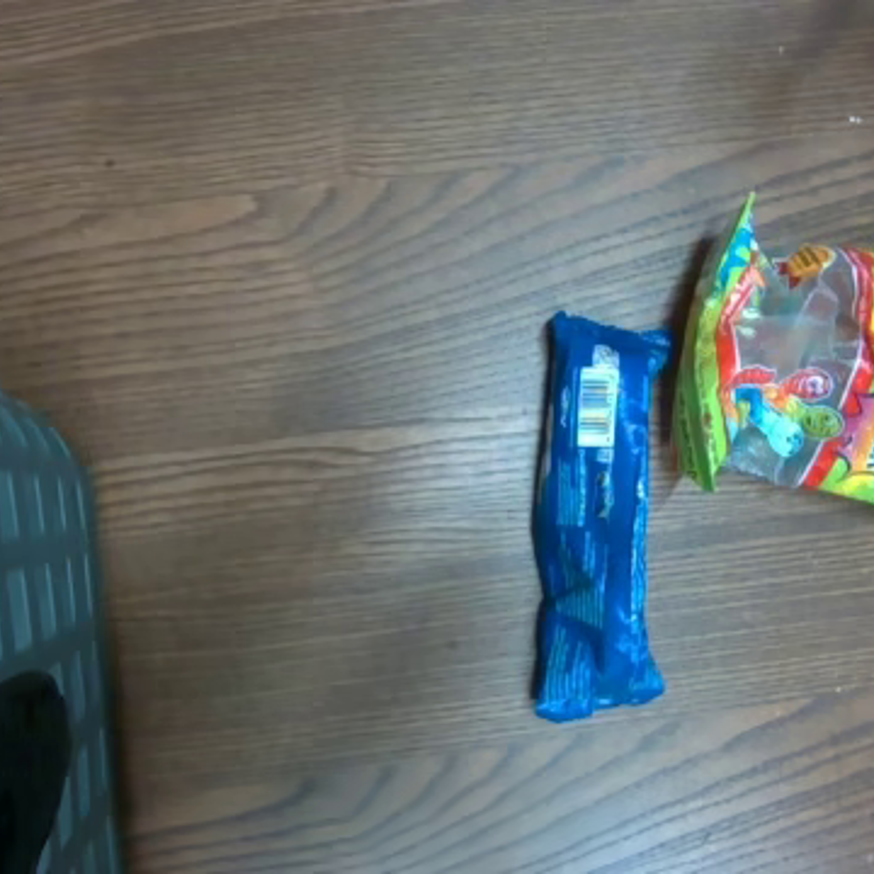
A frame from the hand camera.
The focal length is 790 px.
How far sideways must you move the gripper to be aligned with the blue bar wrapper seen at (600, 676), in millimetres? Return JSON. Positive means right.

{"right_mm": 60}

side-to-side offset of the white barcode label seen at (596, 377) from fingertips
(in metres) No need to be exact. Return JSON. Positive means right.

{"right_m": 0.06}

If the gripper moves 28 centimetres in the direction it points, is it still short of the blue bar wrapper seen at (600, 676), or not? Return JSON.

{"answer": false}

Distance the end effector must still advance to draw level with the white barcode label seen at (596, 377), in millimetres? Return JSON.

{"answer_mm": 275}

